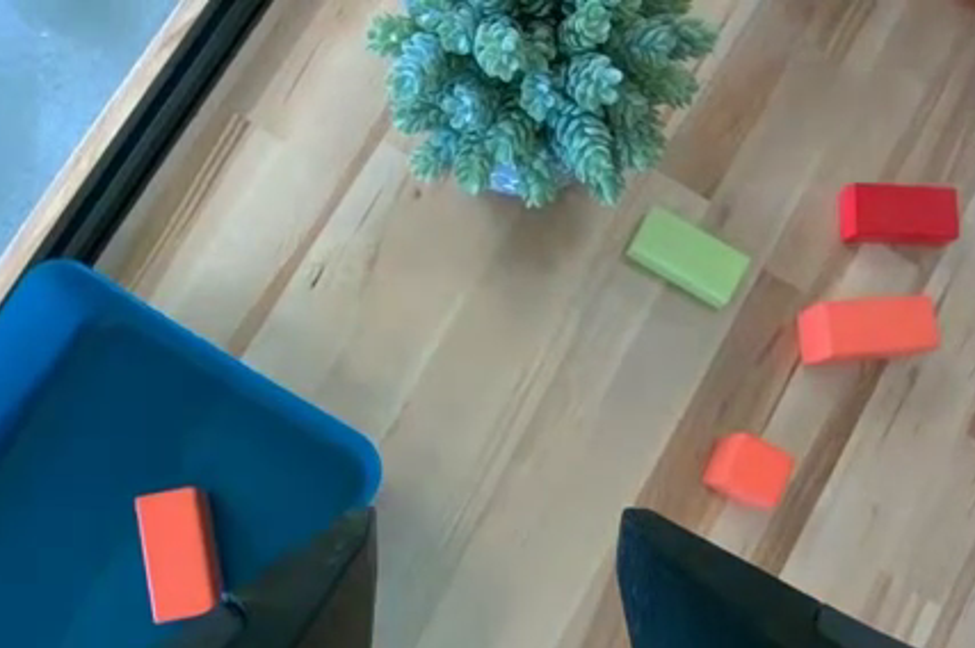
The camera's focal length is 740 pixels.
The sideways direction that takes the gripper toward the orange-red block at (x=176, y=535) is left.
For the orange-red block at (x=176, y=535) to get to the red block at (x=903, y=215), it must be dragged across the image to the right.
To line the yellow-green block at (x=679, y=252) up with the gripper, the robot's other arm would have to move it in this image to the left.
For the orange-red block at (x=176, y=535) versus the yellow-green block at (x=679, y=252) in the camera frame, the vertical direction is down.
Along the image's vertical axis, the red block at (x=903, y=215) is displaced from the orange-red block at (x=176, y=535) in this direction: up.
